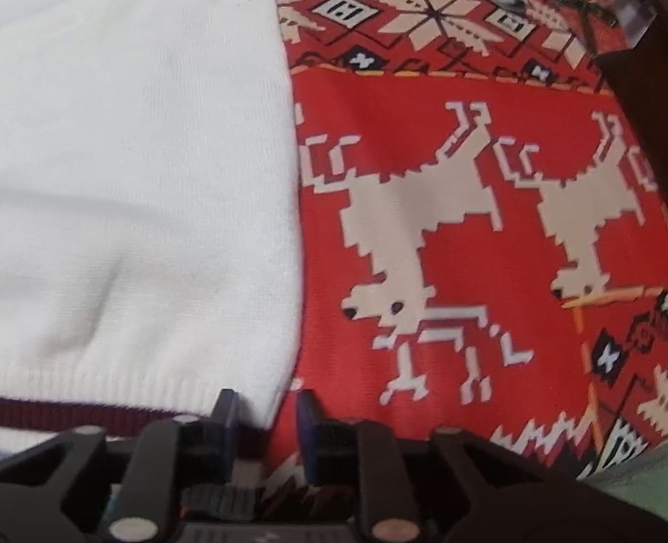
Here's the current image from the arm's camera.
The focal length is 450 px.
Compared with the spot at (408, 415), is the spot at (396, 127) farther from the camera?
Yes.
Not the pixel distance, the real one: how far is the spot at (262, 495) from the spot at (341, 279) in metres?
From the spot at (262, 495) to the spot at (341, 279) it is 0.101 meters.
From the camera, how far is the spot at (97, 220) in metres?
From where the picture was taken, the spot at (97, 220) is about 0.188 meters away.
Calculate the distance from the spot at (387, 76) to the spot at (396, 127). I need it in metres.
Going straight from the spot at (387, 76) to the spot at (396, 127) covers 0.040 meters.
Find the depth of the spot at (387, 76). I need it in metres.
Seen from the camera, the spot at (387, 76) lies at a depth of 0.249 meters.
